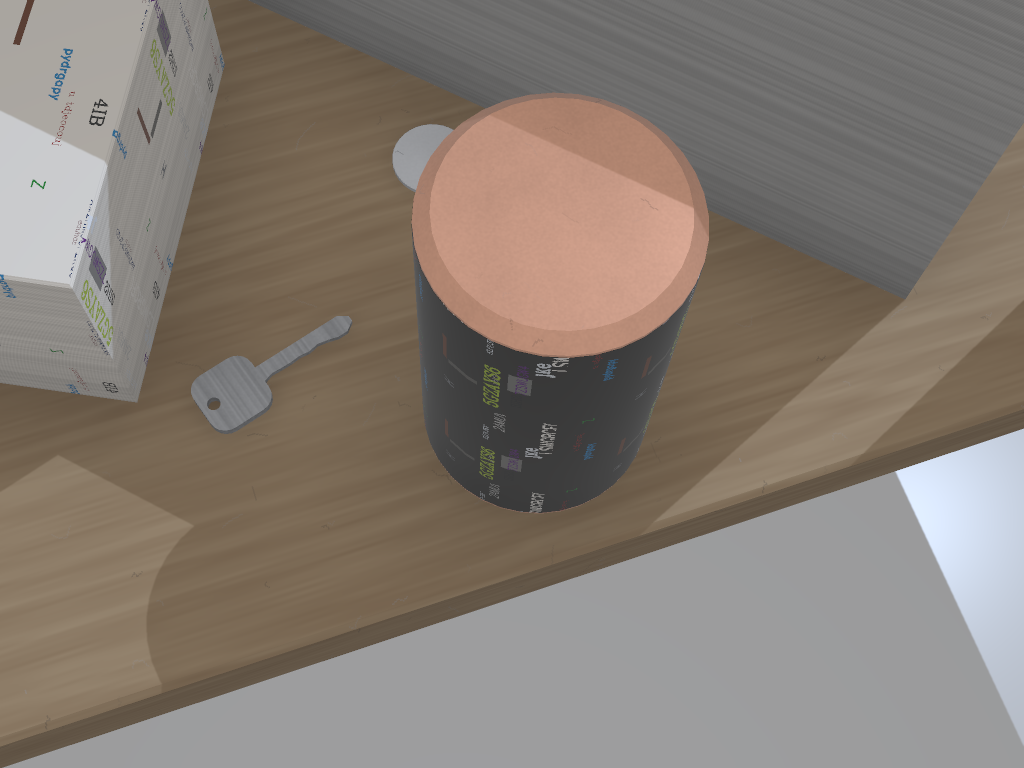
What depth does the camera see the key seen at <250, 381> at? -> 0.422 m.
Tell me how far into the scene the can seen at <551, 293> sits, measured from the camera. -> 0.304 m.
What's the z-distance of the spot at pixel <604, 153> from the camera? -> 0.317 m.
Is the separation between the spot at pixel <129, 315> and the camera under 1 m? Write 1 for yes and 0 for no. -> 1
Please report the distance between the lens and the spot at pixel <929, 173>. -> 0.384 m.
